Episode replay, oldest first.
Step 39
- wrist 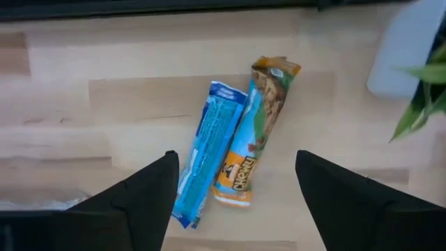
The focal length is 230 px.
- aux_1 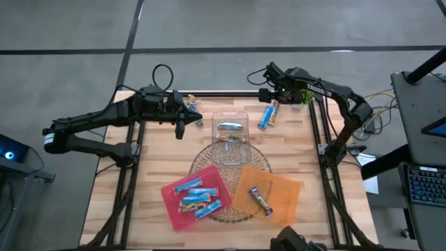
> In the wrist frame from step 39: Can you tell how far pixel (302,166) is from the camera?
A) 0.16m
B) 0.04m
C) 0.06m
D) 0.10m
D
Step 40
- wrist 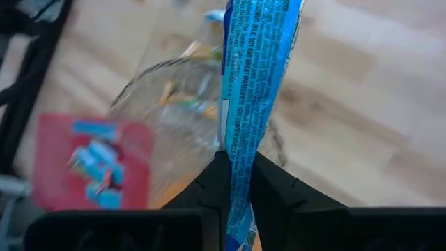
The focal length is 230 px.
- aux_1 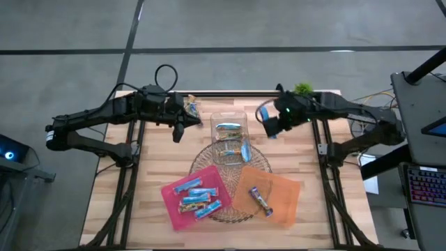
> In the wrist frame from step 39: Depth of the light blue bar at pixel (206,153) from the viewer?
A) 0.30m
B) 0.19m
B
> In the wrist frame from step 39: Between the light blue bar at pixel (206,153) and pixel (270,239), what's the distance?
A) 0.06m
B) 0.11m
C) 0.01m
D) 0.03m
B
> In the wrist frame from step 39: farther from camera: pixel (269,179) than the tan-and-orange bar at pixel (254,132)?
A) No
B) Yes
B
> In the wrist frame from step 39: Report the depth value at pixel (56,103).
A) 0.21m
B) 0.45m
A
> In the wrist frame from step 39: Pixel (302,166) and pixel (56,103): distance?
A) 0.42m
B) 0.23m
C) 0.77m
B
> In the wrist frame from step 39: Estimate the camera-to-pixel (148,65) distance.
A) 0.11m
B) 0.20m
B
